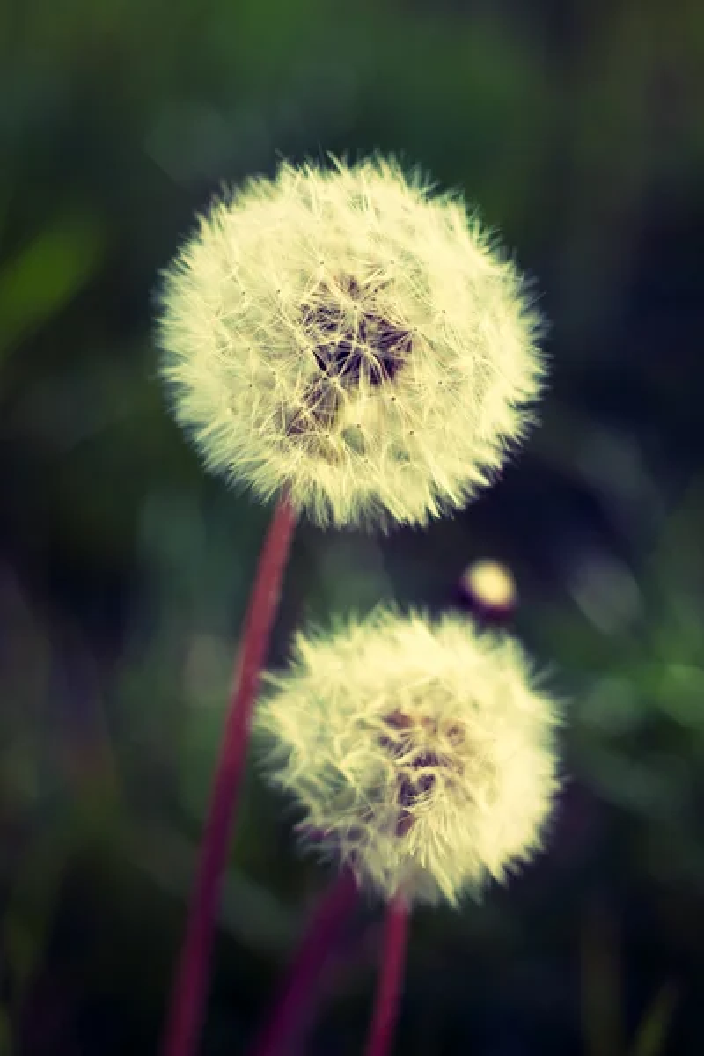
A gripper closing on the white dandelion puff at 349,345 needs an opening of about 4.4 centimetres.
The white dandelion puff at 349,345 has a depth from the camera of 19.6 centimetres.
